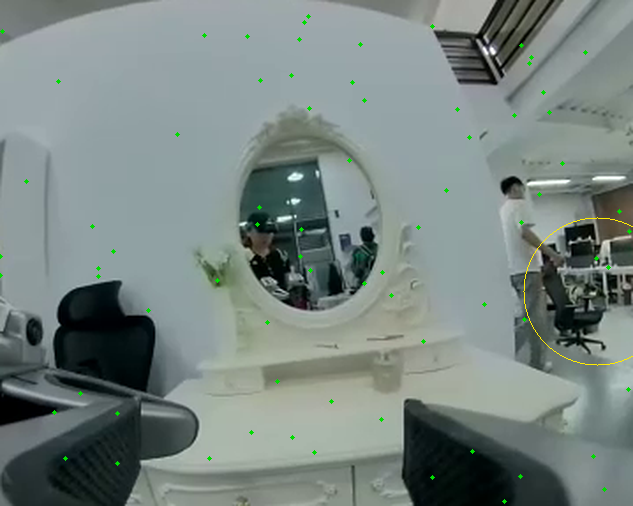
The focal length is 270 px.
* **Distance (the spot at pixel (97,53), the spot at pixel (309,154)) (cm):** 127.9
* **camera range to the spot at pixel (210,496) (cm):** 31.9
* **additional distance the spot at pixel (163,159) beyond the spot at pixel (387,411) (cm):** 36.1
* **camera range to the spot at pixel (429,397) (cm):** 51.3
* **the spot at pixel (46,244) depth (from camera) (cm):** 82.2
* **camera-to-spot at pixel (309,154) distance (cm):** 85.9
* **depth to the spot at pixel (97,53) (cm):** 91.4
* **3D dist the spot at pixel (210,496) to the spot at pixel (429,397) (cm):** 46.6
